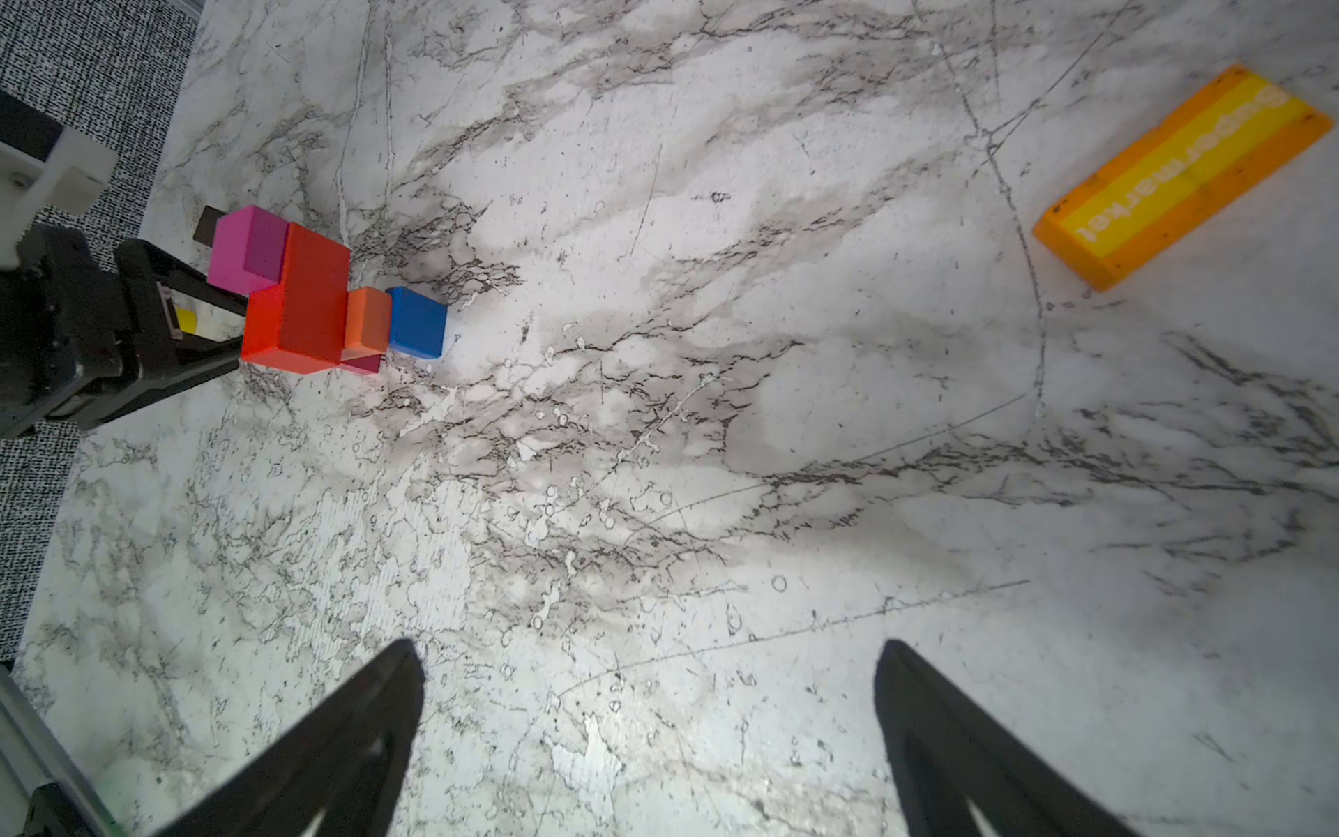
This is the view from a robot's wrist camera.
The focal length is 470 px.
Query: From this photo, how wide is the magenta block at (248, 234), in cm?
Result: About 3.3cm.
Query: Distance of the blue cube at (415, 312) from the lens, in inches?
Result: Maybe 10.1in.
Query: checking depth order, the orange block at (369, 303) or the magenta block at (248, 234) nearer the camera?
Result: The magenta block, I think.
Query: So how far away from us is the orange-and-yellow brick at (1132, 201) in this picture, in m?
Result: Approximately 0.137m.
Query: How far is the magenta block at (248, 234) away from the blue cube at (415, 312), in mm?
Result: It comes to 74mm.
